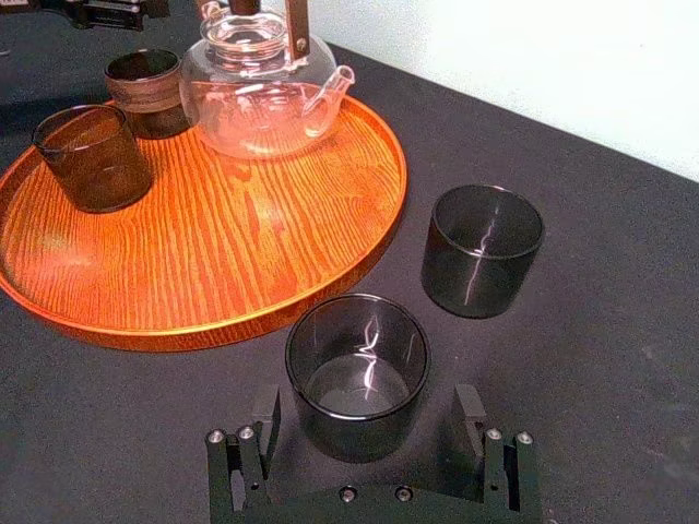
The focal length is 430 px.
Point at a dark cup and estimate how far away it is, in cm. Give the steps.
Position in the image: (486, 231)
Endpoints: (447, 310), (504, 189)
Span in the image = √((504 - 447)² + (310 - 189)²) = 134 px
Physical span ≈ 8.4 cm
Distance from the camera = focal length × physical span / span in the image = 430 × 8.4 / 134 = 27.0 cm
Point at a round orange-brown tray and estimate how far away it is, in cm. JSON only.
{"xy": [234, 245], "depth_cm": 31.2}
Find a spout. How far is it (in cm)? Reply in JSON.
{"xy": [321, 109], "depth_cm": 34.8}
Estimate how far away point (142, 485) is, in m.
0.207
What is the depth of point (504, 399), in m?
0.236
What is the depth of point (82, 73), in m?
0.517
